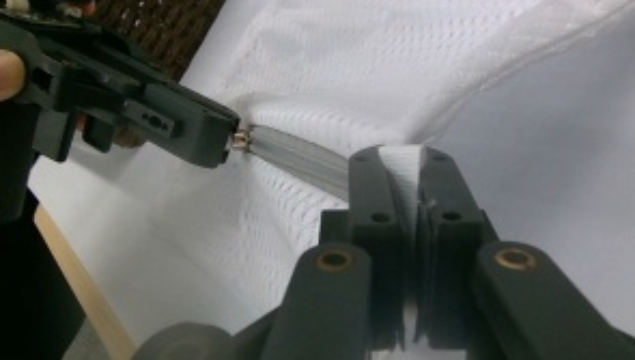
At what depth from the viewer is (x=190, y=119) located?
19.8 centimetres

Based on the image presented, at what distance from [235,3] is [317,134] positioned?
292 mm

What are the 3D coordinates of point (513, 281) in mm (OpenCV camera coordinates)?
(27, 14, 63)

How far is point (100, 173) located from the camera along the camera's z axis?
18.28 inches

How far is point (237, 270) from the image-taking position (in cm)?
25.6

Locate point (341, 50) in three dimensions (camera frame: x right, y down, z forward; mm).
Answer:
(15, -77, 277)

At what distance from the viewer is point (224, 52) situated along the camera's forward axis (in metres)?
0.390

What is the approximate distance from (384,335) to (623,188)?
104 millimetres

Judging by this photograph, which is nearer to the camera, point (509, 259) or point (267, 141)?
point (509, 259)

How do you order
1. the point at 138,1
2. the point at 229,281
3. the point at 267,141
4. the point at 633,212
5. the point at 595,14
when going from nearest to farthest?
the point at 633,212 < the point at 595,14 < the point at 267,141 < the point at 229,281 < the point at 138,1

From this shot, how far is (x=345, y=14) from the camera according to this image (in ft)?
0.955

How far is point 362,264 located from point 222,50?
1.169 feet

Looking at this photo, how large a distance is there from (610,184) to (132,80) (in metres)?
0.188

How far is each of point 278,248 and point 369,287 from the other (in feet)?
0.556

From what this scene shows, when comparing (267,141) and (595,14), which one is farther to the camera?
(267,141)

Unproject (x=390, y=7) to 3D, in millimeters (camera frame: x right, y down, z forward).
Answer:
(42, -99, 261)

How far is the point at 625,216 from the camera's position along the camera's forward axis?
0.136 meters

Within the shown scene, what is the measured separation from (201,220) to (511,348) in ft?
0.861

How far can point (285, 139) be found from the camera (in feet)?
0.611

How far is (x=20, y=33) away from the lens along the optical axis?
7.84 inches

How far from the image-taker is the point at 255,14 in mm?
384

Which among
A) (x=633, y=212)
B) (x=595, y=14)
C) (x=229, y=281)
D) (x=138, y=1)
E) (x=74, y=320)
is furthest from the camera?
(x=74, y=320)
